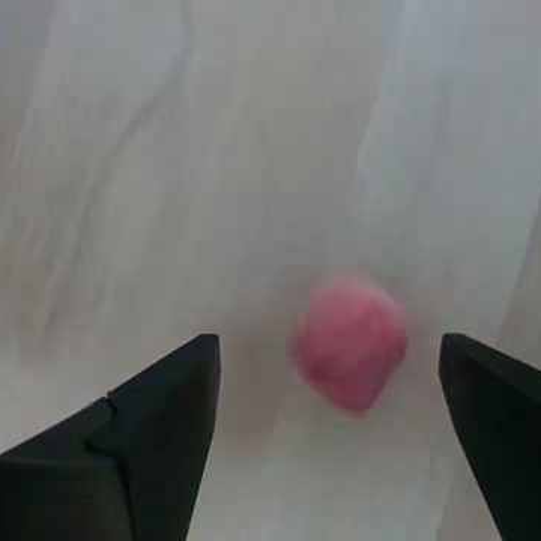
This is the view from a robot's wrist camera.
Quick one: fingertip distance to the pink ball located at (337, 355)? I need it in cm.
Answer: 0.4 cm
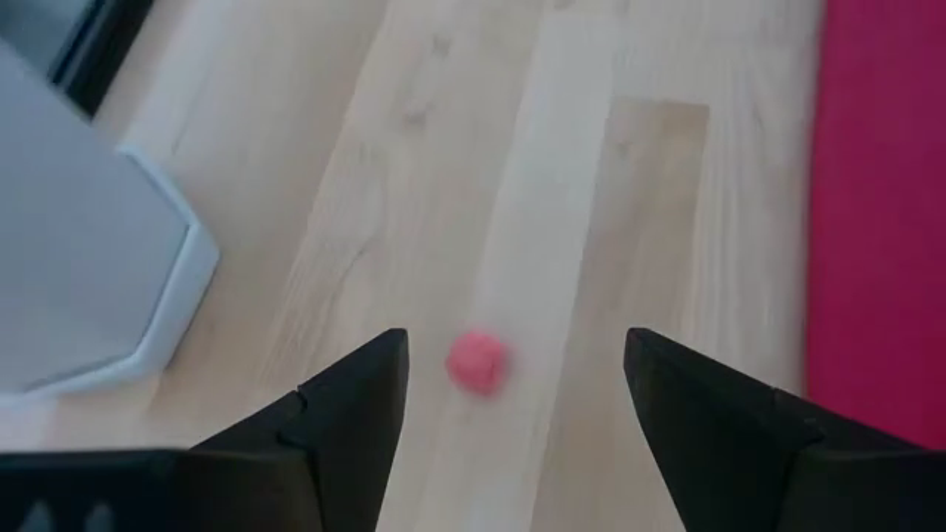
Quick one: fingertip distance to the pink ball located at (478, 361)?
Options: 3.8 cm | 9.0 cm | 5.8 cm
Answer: 9.0 cm
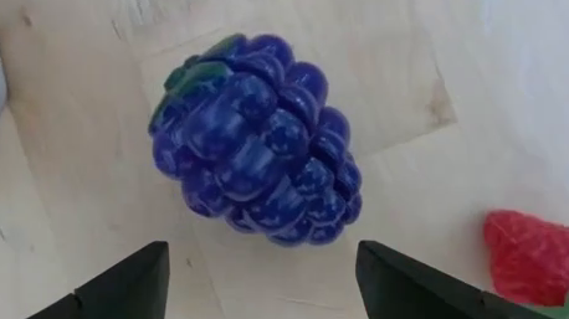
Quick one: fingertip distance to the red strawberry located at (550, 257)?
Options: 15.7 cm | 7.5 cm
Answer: 7.5 cm
